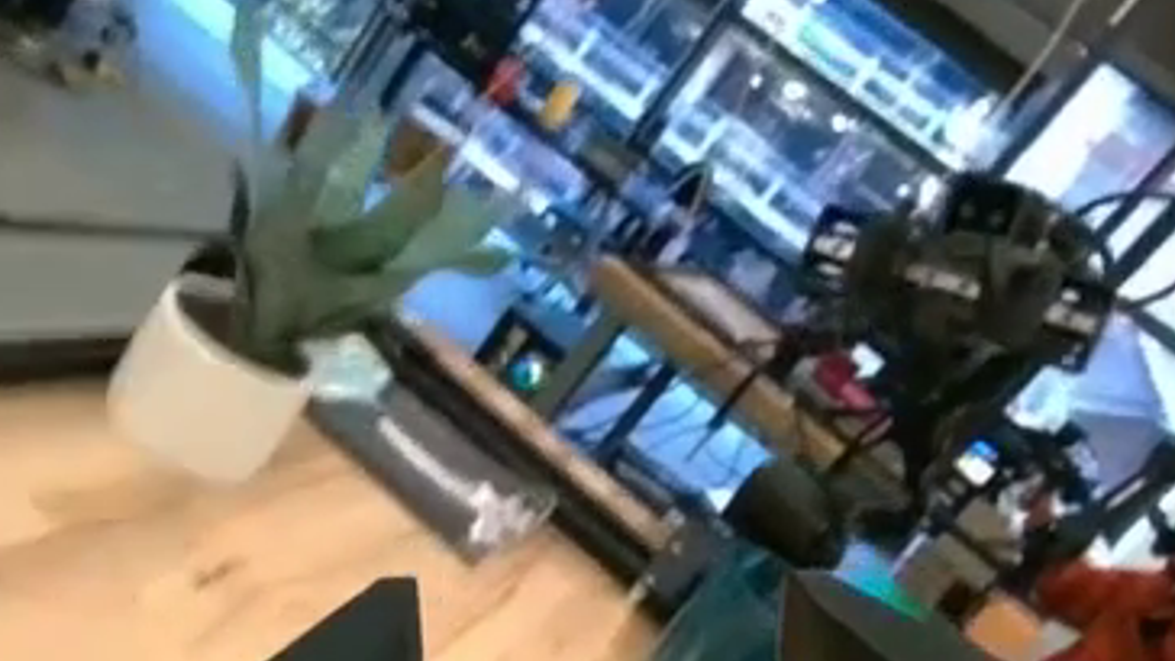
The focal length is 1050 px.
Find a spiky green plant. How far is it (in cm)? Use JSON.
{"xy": [340, 249], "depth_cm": 54.1}
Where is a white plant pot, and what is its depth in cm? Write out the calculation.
Location: (204, 411)
Opposite edges: (130, 342), (278, 440)
Apparent size = √((278 - 130)² + (440 - 342)²) = 178 px
Physical size ≈ 9.5 cm
Depth = focal length · physical size / apparent size = 1050 · 9.5 / 178 = 56.0 cm
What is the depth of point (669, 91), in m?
4.584
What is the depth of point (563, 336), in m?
3.010
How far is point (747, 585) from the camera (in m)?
0.496
